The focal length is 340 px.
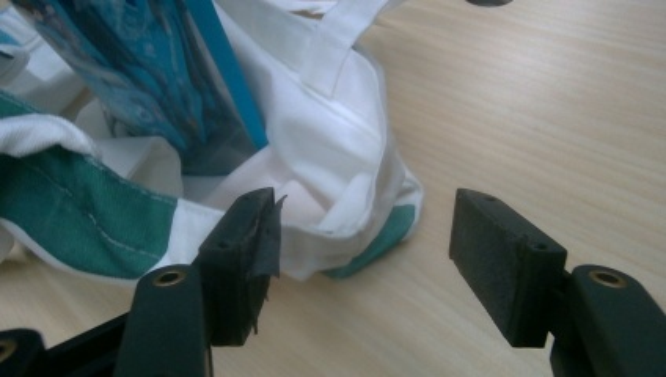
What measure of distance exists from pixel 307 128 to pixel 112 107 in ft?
0.38

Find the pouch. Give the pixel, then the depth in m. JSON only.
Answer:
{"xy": [173, 71], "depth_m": 0.176}

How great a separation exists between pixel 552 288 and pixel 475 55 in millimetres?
253

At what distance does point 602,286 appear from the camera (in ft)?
0.20

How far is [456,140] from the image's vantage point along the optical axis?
0.23 metres

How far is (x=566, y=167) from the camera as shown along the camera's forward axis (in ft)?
0.70

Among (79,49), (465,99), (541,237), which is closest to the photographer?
(541,237)

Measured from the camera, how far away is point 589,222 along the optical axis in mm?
194

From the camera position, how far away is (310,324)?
0.604 feet

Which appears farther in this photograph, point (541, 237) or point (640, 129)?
point (640, 129)

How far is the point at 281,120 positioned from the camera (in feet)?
0.71

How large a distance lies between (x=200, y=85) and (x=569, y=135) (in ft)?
0.77

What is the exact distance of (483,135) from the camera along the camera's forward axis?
0.23 m

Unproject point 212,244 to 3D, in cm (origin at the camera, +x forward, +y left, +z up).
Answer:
(7.1, 2.5, -1.2)

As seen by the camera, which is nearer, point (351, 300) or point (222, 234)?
point (222, 234)

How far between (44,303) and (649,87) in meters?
0.42

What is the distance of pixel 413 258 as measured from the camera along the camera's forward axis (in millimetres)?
196

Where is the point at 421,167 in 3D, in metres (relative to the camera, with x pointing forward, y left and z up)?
(0.227, -0.059, 0.014)
